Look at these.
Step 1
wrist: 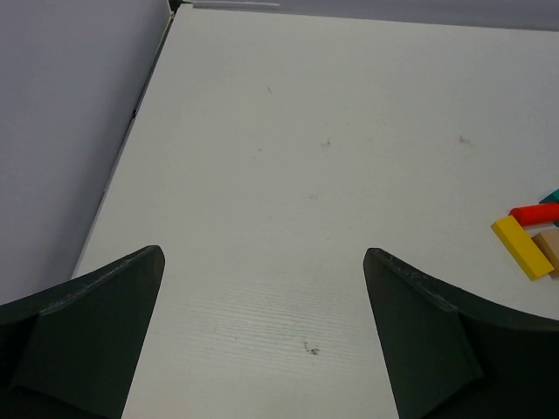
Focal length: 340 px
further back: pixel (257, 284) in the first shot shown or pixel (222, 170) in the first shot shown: pixel (222, 170) in the first shot shown
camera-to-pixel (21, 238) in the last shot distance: 37 cm
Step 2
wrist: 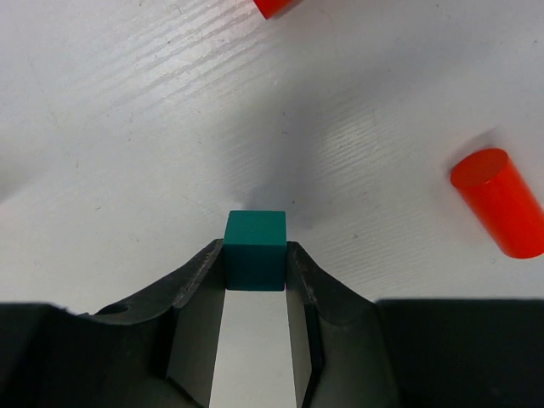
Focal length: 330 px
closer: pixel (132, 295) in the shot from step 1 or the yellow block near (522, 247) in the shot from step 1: pixel (132, 295) in the shot from step 1
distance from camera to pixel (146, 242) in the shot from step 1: 42 cm
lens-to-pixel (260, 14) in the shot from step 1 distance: 61 cm
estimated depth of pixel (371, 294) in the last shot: 19 cm
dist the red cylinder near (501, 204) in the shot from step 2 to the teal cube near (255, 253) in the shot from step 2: 11 cm
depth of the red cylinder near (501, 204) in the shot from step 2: 14 cm
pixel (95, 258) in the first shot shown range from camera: 41 cm
